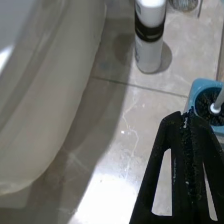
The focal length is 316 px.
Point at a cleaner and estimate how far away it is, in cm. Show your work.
Pixel: (149, 20)
Endpoints: (134, 17), (165, 17)
Apparent size = 165 - 134 = 31 px
Physical size ≈ 5.8 cm
Distance from the camera = focal length · physical size / apparent size = 316 · 5.8 / 31 = 59.1 cm
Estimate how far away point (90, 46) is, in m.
0.718
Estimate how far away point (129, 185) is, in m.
0.670
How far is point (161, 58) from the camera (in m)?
0.717
